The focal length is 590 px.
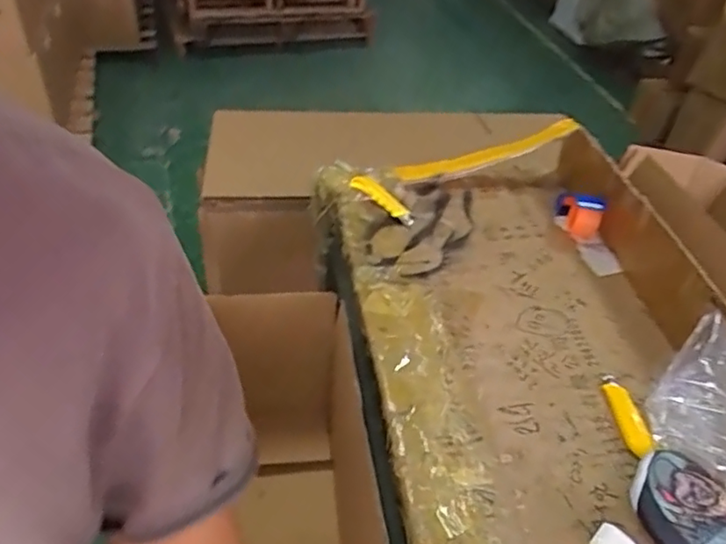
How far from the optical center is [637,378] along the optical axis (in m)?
0.906

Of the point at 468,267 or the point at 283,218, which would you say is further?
the point at 283,218

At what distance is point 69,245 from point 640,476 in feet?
2.504

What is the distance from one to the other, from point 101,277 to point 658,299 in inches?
40.14

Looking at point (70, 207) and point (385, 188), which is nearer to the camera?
point (70, 207)

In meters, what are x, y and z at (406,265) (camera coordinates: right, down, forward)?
(0.078, -0.012, 1.070)

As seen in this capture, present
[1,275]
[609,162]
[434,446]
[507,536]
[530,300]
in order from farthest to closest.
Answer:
[609,162] > [530,300] > [434,446] > [507,536] > [1,275]

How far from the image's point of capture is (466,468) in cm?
79.6

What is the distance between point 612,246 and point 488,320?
0.310m

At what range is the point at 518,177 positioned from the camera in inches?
52.78

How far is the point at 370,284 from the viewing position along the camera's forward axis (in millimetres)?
1012

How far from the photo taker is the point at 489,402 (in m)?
0.882

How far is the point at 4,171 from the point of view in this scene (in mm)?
200

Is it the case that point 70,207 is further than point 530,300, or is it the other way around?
point 530,300

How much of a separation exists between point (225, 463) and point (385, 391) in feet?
1.759

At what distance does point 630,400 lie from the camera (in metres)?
0.878

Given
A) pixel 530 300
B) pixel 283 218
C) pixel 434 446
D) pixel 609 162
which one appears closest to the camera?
pixel 434 446

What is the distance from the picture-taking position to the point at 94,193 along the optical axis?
221 mm

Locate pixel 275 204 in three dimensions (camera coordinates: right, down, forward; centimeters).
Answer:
(-20.3, -15.7, 136.9)

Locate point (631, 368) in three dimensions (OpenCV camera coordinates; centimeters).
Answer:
(41.8, 15.0, 92.1)

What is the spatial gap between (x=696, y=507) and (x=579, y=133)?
2.261 feet

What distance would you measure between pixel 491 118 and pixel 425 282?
2.572 feet

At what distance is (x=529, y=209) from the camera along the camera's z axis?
119.2 cm
